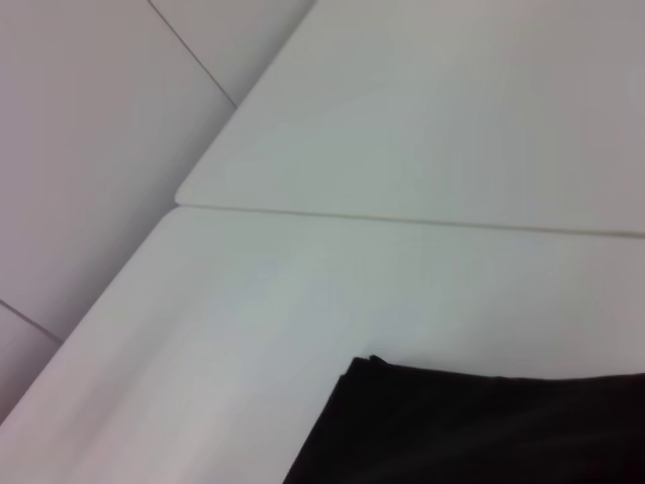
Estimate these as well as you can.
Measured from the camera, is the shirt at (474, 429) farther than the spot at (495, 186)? No.
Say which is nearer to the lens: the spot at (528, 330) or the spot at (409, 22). spot at (528, 330)
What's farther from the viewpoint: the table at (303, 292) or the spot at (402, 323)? table at (303, 292)
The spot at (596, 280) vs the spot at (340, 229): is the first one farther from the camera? No.
